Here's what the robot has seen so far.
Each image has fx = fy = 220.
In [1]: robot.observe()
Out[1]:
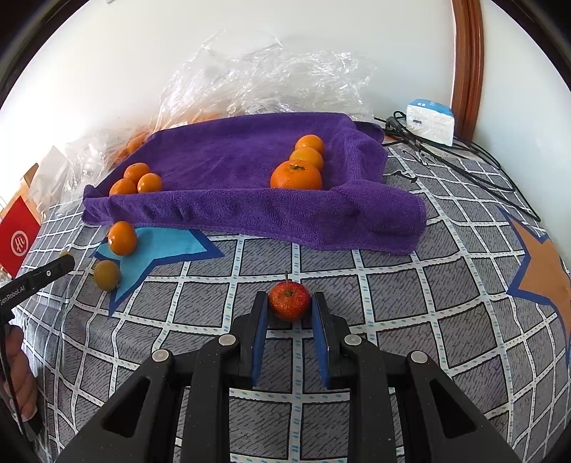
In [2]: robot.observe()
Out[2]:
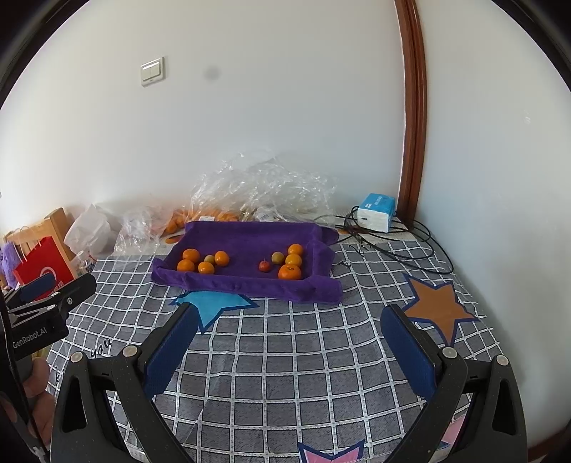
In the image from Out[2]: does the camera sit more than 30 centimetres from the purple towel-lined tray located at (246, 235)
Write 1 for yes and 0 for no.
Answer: 1
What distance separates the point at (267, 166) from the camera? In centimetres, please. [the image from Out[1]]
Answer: 23.4 centimetres.
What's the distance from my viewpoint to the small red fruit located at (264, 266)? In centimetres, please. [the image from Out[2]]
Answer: 43.6 centimetres.
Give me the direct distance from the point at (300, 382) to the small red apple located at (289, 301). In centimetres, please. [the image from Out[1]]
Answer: 4.5 centimetres.
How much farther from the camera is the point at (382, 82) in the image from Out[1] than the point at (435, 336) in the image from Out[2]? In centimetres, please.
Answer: 7.7 centimetres.
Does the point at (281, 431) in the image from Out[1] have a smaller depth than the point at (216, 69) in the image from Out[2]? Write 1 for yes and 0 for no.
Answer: 1
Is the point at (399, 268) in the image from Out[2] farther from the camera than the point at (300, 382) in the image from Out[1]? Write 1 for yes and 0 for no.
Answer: 1
